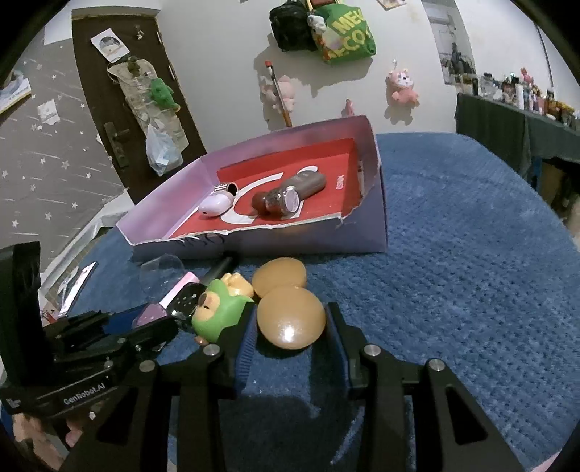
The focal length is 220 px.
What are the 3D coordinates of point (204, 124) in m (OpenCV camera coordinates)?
(-0.625, -0.928, 1.334)

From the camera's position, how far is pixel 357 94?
1.06 m

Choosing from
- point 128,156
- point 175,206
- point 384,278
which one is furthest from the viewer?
point 128,156

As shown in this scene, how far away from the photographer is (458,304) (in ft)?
0.34

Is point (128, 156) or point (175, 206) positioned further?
point (128, 156)

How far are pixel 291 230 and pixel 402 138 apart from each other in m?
0.36

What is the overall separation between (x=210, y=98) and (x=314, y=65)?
734 millimetres

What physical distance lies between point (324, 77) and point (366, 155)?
117.6 centimetres

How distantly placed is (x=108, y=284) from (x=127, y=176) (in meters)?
0.86

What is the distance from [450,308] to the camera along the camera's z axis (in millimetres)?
104

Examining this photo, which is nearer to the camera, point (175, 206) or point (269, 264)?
point (269, 264)

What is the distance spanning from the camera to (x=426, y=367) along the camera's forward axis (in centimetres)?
6.3

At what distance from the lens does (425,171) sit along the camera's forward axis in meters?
0.23

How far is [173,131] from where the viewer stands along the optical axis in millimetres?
1082

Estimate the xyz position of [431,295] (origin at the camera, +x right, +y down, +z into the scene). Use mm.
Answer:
(87, 26, 117)

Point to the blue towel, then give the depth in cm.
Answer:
(471,254), 12.4 cm

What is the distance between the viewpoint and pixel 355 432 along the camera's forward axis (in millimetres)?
76

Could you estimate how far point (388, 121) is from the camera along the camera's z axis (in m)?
1.13

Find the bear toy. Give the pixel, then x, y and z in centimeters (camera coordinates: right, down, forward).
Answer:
(214, 309), at (-4.4, 3.3, 12.0)
